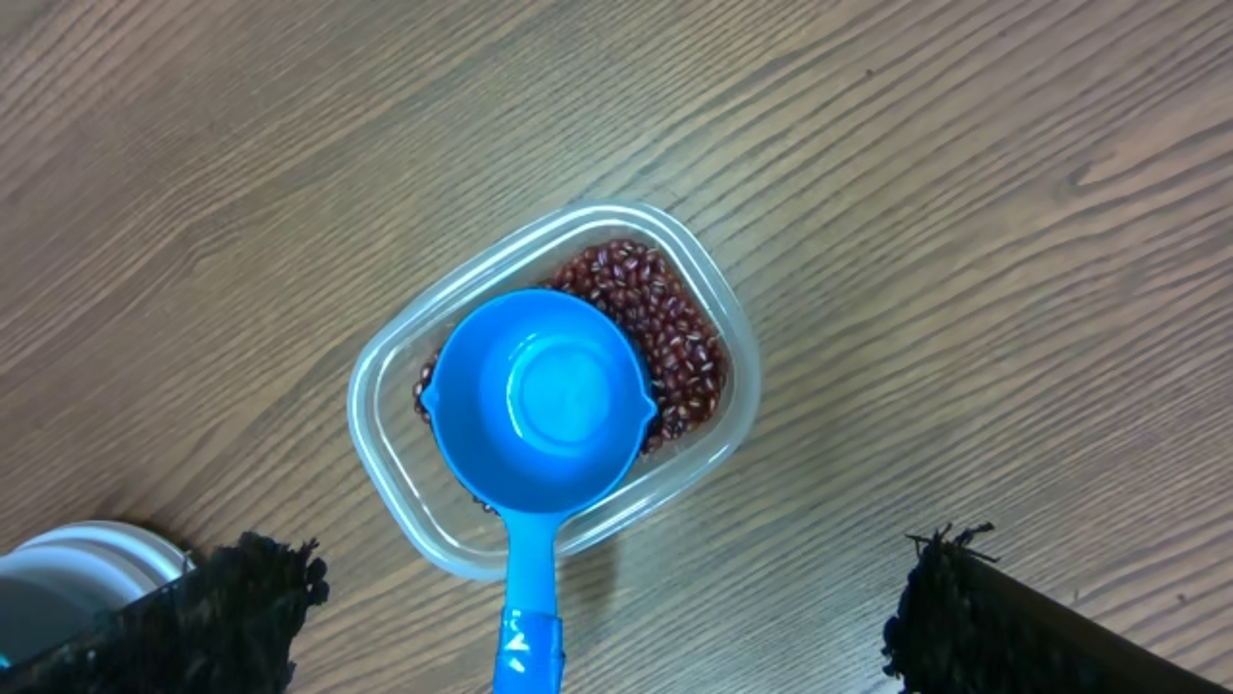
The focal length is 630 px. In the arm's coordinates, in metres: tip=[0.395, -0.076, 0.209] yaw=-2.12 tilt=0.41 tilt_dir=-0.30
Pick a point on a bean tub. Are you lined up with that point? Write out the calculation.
Bean tub: at (392, 480)
Spot straight below the gripper: (652, 426)
Offset right in the picture ≈ -0.106 m
Offset up in the picture ≈ -0.026 m
Picture right, in the arm's axes = (cos(yaw), sin(yaw)) = (cos(-2.12), sin(-2.12)) = (-0.522, -0.853)
Picture up, in the arm's axes = (-sin(yaw), cos(yaw)) = (0.853, -0.522)
Move = offset right · picture right + offset up · picture up = -0.106 · (-0.522, -0.853) + (-0.026) · (0.853, -0.522) = (0.033, 0.104) m
Goal = tip + move = (0.395, -0.076) + (0.033, 0.104) = (0.428, 0.028) m
Distance to move = √(0.033² + 0.104²) = 0.109 m
Lined up (within 0.02 m)? 0.109 ≥ 0.02, so no
